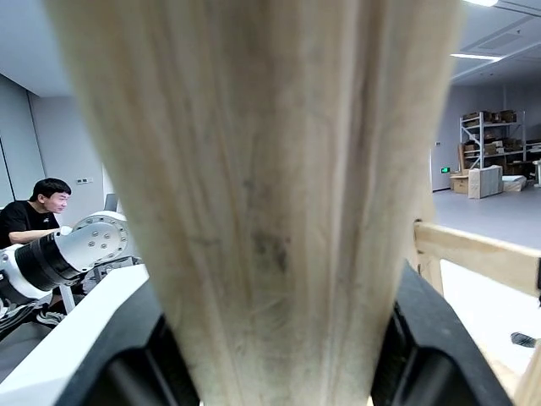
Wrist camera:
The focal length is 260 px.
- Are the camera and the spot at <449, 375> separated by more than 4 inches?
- No
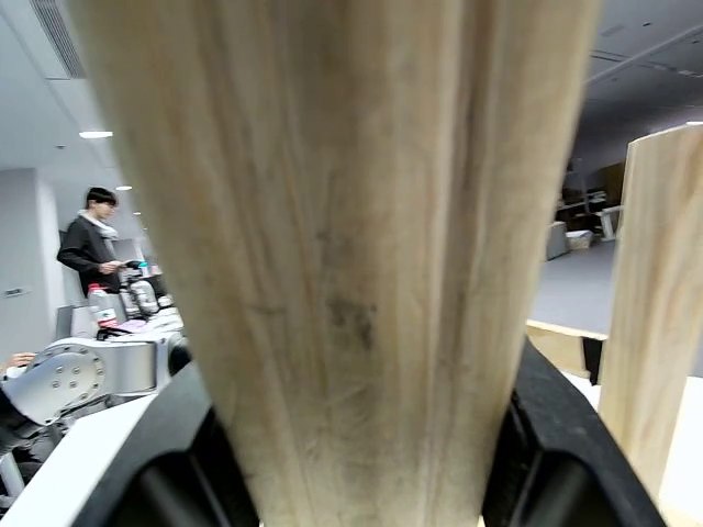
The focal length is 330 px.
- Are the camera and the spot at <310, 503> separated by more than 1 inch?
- Yes
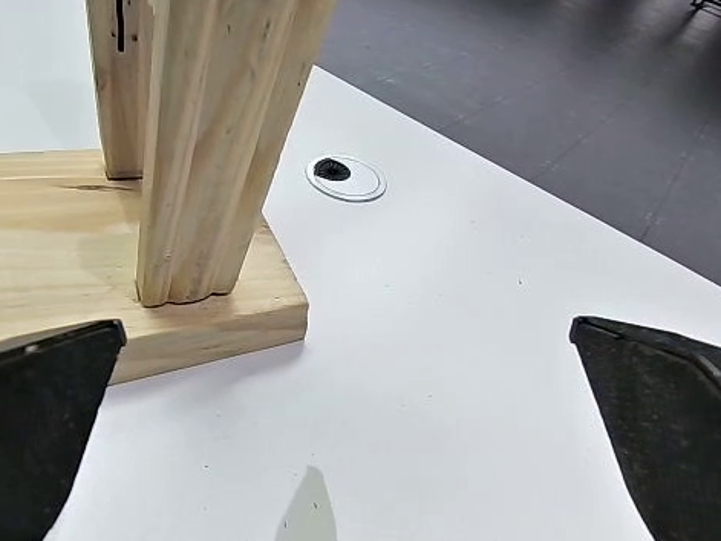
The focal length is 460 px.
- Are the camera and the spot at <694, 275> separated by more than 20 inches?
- No
